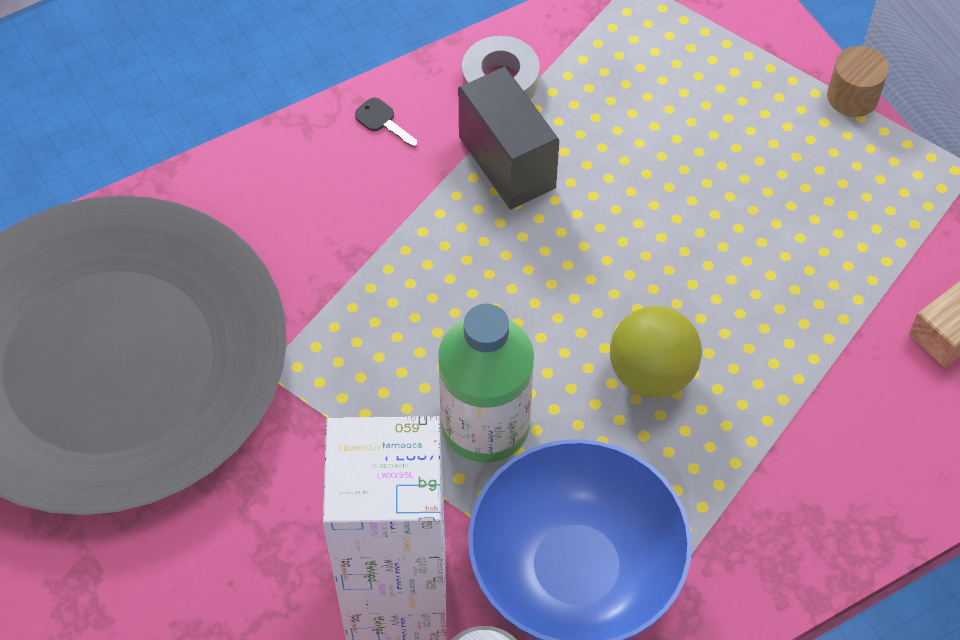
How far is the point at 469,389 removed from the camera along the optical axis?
44.17 inches

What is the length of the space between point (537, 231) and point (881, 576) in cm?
37.1

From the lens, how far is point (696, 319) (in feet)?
4.164

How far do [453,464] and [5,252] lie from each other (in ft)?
1.257

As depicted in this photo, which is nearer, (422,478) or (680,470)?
(422,478)

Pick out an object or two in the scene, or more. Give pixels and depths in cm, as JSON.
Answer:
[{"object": "key", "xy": [381, 119], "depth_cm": 136.3}, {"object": "cylinder", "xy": [857, 81], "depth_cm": 133.7}]

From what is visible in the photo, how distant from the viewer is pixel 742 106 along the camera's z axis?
1373 millimetres

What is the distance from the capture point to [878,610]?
212.0 cm

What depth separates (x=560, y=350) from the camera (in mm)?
1255

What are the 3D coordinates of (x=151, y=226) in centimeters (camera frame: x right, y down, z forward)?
(-25.4, -7.2, 129.3)

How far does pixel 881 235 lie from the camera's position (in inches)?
51.51

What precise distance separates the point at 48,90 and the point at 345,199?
4.459 ft

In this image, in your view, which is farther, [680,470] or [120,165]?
[120,165]

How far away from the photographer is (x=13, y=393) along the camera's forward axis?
1233 millimetres

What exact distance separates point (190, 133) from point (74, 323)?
1.277m

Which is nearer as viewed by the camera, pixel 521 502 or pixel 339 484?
pixel 339 484

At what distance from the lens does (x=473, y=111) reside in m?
1.292

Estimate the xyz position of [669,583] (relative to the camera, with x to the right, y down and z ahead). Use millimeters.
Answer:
(128, 178, 1132)
